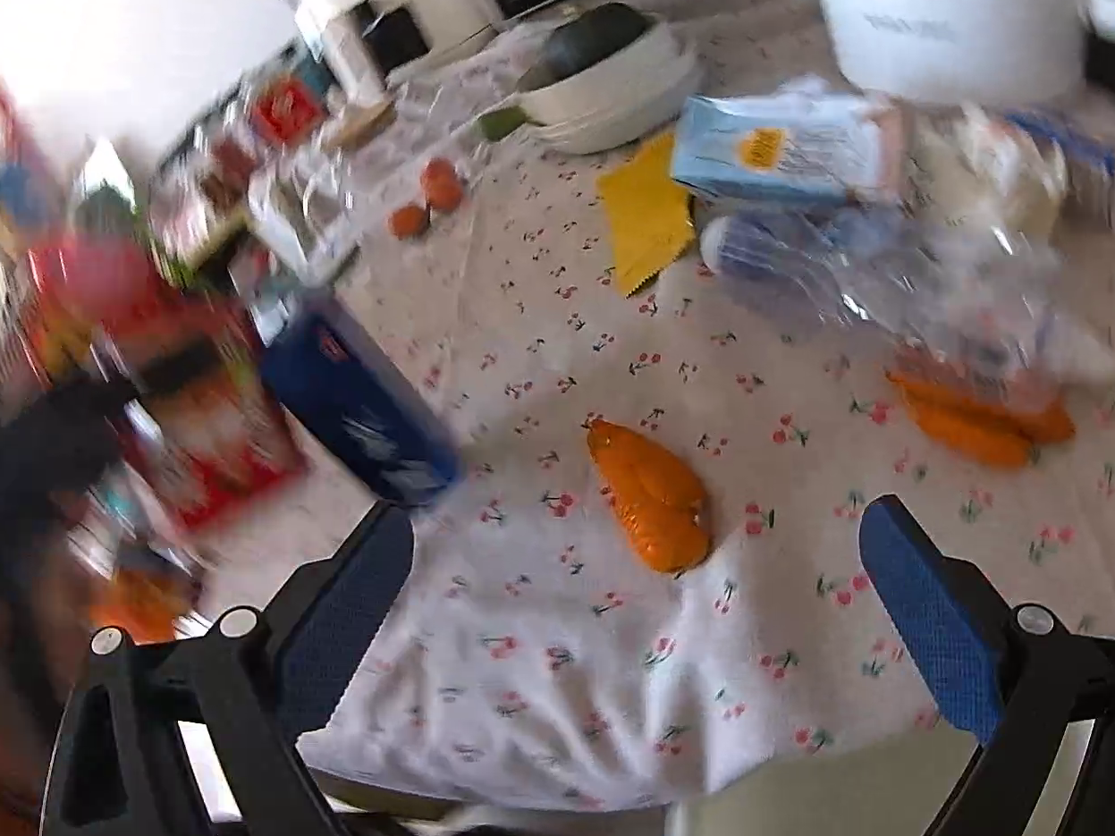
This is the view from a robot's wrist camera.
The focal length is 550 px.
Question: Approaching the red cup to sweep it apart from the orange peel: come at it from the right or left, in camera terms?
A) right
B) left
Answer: A

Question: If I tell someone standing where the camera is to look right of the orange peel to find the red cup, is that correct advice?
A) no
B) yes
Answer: A

